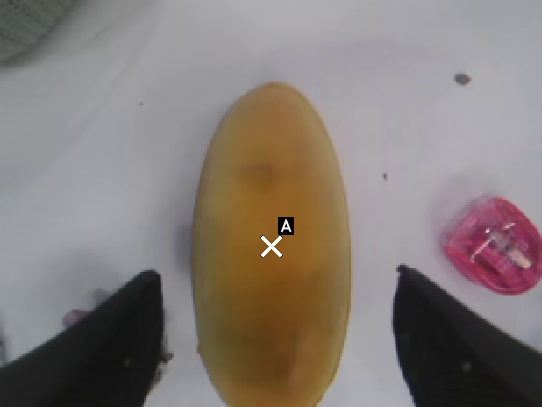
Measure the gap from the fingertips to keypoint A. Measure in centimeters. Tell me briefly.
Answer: The Euclidean distance from the gripper fingertips to keypoint A is 1.7 cm.
